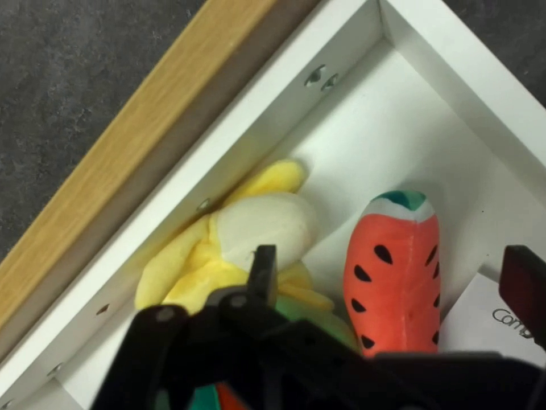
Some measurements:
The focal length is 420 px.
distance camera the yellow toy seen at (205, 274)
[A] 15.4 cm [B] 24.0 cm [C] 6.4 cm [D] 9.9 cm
B

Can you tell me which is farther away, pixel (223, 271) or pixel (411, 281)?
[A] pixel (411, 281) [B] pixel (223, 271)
B

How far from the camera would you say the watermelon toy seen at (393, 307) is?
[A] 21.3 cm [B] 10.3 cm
A

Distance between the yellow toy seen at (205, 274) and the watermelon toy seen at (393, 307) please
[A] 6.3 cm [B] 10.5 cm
B

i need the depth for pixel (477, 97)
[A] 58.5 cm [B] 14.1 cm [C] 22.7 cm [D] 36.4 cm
B

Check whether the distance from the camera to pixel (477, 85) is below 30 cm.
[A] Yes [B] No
A

